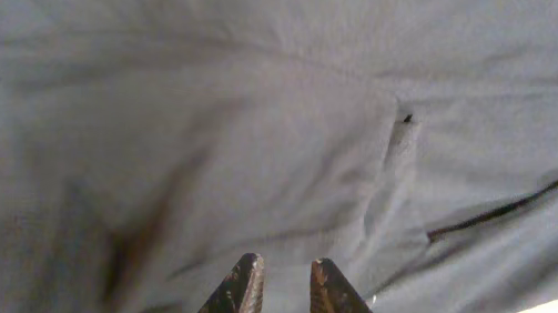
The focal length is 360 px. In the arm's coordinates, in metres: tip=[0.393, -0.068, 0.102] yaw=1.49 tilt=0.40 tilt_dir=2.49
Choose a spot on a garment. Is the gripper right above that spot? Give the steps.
Garment: pixel (183, 84)
Going straight down, the gripper lands at: (244, 182)
Gap right in the picture ≈ -0.031 m
Gap up in the picture ≈ 0.052 m
Picture right, in the arm's axes = (cos(yaw), sin(yaw)) = (cos(1.49), sin(1.49)) = (0.081, 0.997)
Picture up, in the arm's axes = (-sin(yaw), cos(yaw)) = (-0.997, 0.081)
Move = gap right · picture right + gap up · picture up = -0.031 · (0.081, 0.997) + 0.052 · (-0.997, 0.081) = (-0.054, -0.027) m
Goal = tip + move = (0.393, -0.068) + (-0.054, -0.027) = (0.339, -0.095) m
Distance to move = √((-0.054)² + (-0.027)²) = 0.060 m
Lined up (within 0.02 m)? 0.060 ≥ 0.02, so no
